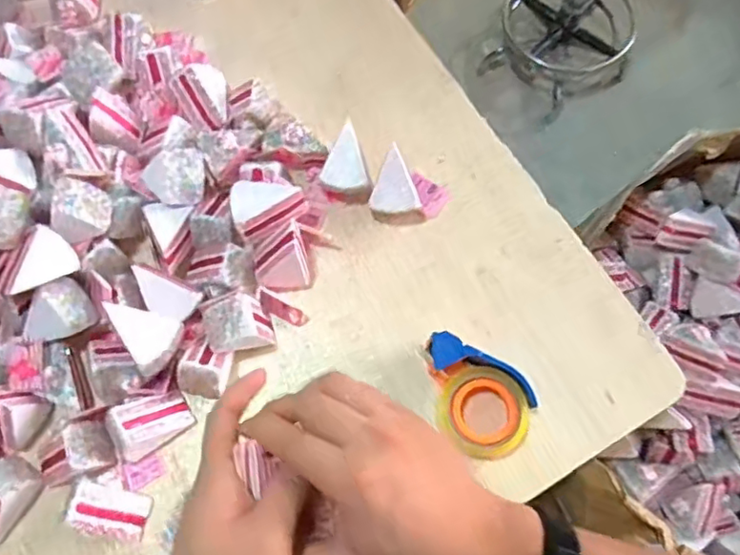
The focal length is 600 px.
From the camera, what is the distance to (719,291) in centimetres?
99.4

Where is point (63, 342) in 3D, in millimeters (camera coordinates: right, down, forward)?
(-362, 77, 684)

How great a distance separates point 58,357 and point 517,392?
0.537 m

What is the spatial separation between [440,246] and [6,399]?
553 millimetres

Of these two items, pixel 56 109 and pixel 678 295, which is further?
pixel 678 295

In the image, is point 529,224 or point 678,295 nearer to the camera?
point 529,224

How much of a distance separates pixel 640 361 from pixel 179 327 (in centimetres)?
56.3

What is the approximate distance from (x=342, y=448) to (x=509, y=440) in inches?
17.95

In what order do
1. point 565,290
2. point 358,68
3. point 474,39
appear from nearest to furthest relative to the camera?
point 565,290 → point 358,68 → point 474,39

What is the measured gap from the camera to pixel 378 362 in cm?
75.8

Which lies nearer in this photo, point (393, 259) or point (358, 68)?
point (393, 259)

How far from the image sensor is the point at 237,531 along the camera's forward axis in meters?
0.296

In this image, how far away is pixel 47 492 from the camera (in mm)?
674

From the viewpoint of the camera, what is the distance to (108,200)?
0.708 metres

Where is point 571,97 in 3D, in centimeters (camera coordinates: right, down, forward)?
(55.1, -49.3, 168.2)

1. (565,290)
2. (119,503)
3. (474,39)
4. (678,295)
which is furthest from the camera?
(474,39)

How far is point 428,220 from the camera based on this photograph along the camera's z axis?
814 millimetres

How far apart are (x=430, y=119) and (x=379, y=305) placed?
0.911 feet

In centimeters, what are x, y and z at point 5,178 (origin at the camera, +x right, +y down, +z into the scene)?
(-42.8, -11.6, 67.6)

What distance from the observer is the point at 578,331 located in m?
0.780

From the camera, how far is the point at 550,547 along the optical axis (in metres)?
0.329

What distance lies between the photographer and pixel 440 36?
164.7 cm

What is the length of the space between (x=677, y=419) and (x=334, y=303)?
1.948 ft
